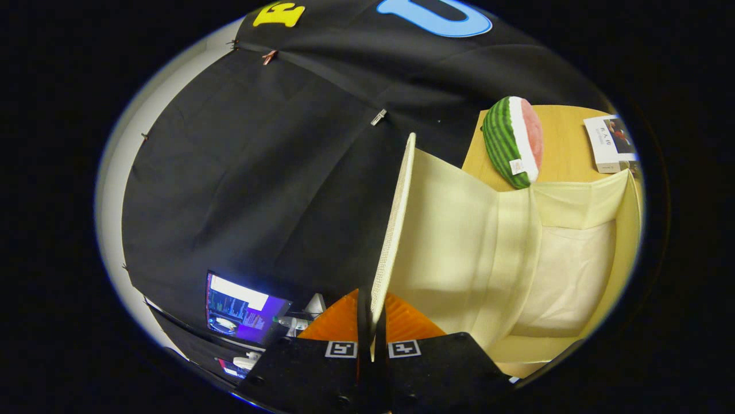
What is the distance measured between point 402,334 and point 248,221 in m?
0.719

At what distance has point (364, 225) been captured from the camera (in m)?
0.820

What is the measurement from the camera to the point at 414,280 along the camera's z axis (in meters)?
0.173

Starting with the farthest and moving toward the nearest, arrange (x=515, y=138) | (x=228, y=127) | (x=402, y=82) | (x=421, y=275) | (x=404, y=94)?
(x=404, y=94), (x=402, y=82), (x=228, y=127), (x=515, y=138), (x=421, y=275)

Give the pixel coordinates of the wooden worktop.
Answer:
(562, 144)

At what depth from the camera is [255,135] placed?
1.857 ft

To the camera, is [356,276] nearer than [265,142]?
No

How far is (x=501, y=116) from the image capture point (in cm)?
30.4

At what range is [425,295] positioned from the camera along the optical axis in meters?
0.176

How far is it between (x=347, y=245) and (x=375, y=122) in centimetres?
65.4

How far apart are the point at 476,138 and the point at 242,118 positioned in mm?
883

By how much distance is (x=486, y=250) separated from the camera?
0.228 metres

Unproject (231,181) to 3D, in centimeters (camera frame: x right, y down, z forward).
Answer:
(-52.9, -13.9, 55.2)

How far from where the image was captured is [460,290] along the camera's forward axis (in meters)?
0.198

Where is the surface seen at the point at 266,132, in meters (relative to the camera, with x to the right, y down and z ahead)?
(-0.413, -0.364, 0.582)

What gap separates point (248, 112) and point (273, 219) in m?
0.518

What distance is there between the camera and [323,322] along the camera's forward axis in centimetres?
9.2

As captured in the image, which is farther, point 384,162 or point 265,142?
point 384,162
